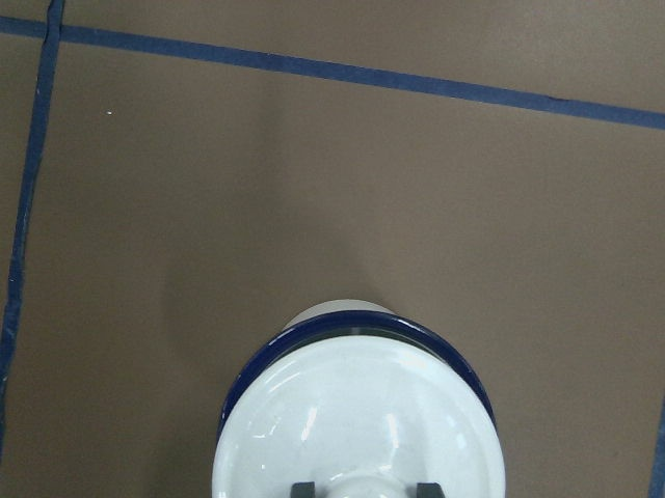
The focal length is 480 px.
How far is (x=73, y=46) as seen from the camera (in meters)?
0.283

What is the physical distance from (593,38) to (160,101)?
0.259 meters

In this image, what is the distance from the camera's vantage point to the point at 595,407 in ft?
0.949

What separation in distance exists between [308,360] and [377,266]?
0.134m

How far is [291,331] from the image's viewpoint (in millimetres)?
187

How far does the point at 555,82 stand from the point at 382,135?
10.7 cm

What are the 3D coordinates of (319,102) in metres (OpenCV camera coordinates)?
(-0.008, -0.088, 0.285)

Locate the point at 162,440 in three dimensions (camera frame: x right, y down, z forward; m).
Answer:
(-0.101, 0.112, 0.287)

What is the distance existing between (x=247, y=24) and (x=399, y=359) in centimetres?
22.2

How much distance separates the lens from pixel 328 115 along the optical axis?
0.285 metres

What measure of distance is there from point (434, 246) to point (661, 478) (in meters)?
0.197

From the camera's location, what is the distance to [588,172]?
287 mm

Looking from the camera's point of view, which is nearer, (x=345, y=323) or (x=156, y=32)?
(x=345, y=323)

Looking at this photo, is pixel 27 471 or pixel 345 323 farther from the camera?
pixel 27 471

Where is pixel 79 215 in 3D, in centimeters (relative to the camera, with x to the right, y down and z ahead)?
(-14.9, -2.2, 28.5)

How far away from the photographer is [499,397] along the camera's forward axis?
289mm

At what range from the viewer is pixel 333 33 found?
0.932 feet

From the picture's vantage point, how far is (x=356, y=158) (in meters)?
0.286

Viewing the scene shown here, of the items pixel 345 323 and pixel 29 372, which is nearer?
pixel 345 323

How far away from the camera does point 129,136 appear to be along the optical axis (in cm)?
28.4

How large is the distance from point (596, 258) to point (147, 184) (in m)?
0.270
